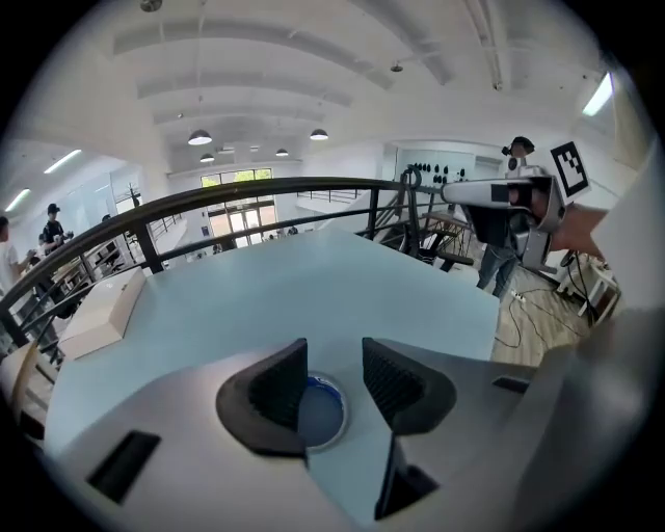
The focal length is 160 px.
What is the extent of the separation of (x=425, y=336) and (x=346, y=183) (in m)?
0.907

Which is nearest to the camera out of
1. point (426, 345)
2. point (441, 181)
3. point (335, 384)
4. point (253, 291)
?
point (335, 384)

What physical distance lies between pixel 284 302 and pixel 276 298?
0.026 metres

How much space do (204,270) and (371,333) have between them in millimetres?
552

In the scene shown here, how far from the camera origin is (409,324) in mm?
287

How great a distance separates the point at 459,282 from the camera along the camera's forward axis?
0.402 metres

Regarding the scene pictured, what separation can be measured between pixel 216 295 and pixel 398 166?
641.9 cm

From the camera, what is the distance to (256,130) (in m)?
4.126

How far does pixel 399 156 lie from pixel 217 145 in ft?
21.073

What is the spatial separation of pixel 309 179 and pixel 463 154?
18.203ft

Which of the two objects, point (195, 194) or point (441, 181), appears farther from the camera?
point (441, 181)

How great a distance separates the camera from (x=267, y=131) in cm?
438.5

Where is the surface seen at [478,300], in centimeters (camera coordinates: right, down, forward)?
(38.7, 9.6, 32.8)

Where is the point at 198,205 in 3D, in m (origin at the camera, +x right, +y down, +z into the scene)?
(-0.545, -0.242, 0.492)

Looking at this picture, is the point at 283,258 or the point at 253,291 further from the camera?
the point at 283,258

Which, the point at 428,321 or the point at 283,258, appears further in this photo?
the point at 283,258

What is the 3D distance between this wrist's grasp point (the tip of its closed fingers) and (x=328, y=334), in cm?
18.1

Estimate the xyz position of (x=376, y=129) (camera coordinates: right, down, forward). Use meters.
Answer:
(1.185, -3.812, 3.490)

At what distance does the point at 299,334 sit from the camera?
0.891 ft

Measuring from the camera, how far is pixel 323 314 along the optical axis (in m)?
0.315

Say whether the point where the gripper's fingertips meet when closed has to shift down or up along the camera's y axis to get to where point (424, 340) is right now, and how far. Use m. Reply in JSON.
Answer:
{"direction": "down", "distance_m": 0.087}

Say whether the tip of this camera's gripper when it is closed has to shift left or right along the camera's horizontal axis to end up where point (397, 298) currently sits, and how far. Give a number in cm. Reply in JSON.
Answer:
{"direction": "right", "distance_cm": 14.2}

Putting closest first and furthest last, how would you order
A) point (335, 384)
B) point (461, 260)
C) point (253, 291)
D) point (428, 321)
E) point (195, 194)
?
point (335, 384), point (428, 321), point (253, 291), point (195, 194), point (461, 260)

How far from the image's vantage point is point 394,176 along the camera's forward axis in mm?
5056

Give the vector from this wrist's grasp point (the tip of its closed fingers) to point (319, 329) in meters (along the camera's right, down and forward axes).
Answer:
(-0.036, 0.069, 0.171)

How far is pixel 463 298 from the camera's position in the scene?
0.339 meters

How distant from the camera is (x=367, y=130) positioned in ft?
12.091
